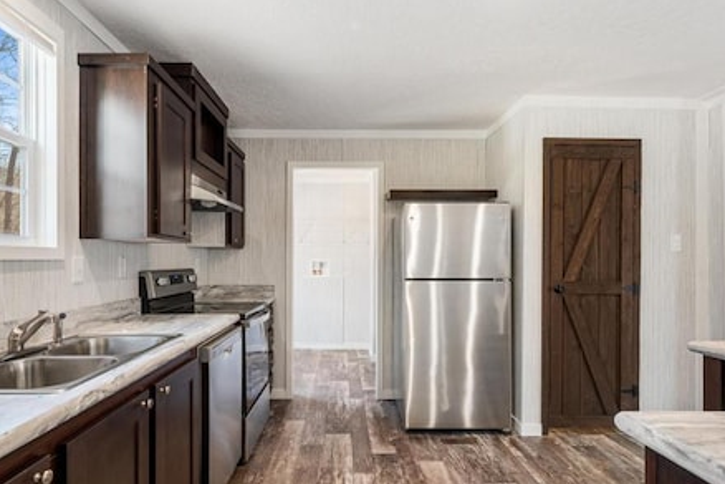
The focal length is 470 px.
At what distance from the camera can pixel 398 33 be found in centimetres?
256

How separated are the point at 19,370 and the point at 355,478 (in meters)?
1.84

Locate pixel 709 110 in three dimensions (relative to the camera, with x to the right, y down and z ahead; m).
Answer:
(2.54, -0.95, 3.65)

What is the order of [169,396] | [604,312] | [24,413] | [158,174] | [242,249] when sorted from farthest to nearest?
[242,249]
[604,312]
[158,174]
[169,396]
[24,413]

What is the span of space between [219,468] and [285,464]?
2.12ft

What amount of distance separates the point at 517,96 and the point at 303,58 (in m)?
1.61

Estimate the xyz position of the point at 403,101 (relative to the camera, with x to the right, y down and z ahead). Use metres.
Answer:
(0.29, -1.03, 3.59)

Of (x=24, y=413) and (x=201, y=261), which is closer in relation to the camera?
(x=24, y=413)

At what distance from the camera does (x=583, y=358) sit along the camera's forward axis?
3.48 meters

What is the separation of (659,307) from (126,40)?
3.93 metres

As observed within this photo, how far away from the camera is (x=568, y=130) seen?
3.56 metres

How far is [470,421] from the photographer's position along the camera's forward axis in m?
3.45

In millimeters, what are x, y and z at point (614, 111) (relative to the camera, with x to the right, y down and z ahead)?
(1846, -941, 3617)

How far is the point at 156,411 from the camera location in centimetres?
152

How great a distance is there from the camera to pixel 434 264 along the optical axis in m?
3.52

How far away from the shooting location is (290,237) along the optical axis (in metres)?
4.26

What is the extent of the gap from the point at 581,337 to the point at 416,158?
204 cm

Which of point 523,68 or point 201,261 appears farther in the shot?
point 201,261

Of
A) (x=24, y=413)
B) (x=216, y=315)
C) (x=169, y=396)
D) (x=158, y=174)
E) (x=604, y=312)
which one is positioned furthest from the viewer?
(x=604, y=312)

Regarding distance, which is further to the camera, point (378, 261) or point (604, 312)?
point (378, 261)

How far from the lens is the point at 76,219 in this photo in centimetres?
212

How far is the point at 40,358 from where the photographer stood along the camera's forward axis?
1.52 meters

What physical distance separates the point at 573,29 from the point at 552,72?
1.83 ft
